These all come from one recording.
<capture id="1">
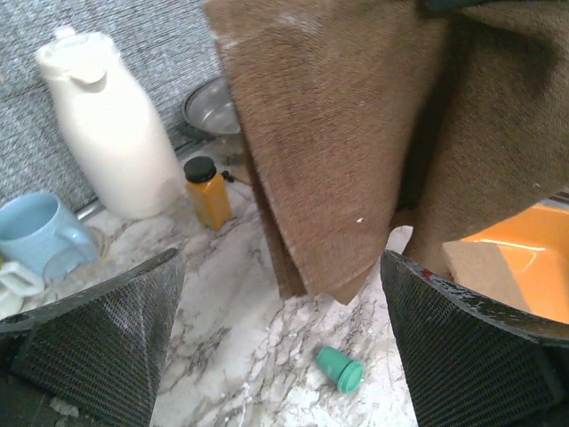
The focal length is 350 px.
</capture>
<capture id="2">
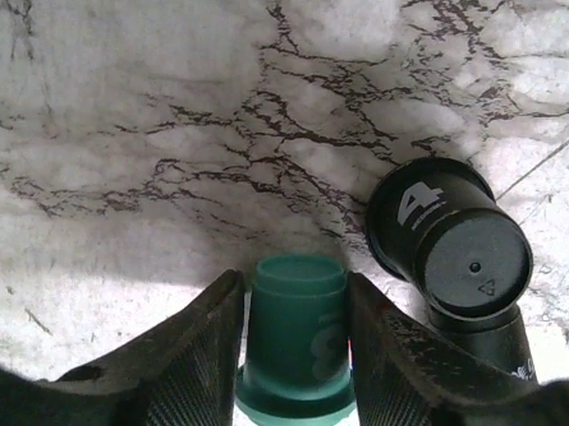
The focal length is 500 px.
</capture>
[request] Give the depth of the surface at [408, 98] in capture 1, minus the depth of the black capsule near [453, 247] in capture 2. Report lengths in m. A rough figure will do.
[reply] 0.07 m
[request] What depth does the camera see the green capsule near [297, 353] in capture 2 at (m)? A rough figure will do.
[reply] 0.13 m
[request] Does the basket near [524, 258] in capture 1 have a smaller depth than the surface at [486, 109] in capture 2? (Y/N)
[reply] N
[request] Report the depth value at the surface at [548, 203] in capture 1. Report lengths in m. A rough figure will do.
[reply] 0.51 m
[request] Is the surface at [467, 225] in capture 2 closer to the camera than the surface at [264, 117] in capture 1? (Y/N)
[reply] Y
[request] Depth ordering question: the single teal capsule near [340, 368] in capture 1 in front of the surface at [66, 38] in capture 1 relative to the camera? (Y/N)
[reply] Y
